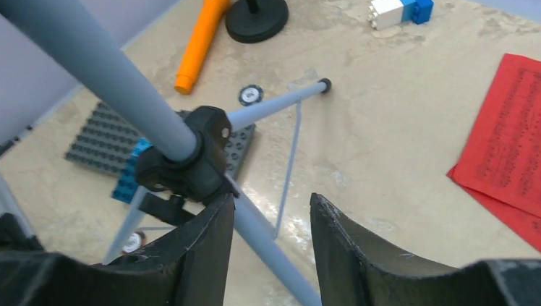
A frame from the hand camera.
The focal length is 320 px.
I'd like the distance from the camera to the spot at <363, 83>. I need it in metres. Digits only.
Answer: 0.458
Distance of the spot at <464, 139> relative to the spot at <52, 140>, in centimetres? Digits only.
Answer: 64.2
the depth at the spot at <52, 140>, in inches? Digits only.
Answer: 21.5
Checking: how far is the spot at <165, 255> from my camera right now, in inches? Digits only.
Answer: 3.0
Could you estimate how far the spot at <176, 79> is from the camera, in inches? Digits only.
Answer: 20.1
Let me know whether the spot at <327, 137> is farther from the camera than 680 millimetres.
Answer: no
